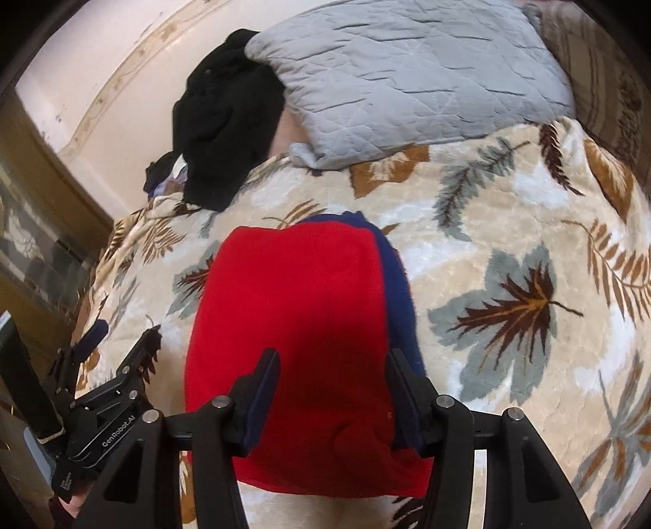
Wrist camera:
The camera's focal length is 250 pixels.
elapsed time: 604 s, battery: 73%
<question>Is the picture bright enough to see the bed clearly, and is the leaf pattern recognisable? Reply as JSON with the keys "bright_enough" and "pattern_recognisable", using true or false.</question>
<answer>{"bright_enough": true, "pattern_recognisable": true}</answer>
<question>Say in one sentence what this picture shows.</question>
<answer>It shows black grippers over a leaf-patterned bed with folded red and dark blue cloth, a grey pillow and a black cloth on it.</answer>
<question>How far is point <312, 329> from me, looking through this camera?</question>
<answer>0.172 m</answer>
<question>I'm checking: the red garment at <293, 309> further than 0.38 m from the camera? (yes/no)</question>
<answer>No</answer>
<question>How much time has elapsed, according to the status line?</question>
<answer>The elapsed time is 604 s.</answer>
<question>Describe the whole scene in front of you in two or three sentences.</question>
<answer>A folded red cloth with a dark blue one beneath it lies on a bed covered with a cream, leaf-patterned spread. Behind it are a light grey quilted pillow and a crumpled black cloth near the wall. Black gripper jaws reach in from the bottom of the view, with another black gripper at the lower left.</answer>
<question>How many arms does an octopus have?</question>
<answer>An octopus has eight arms.</answer>
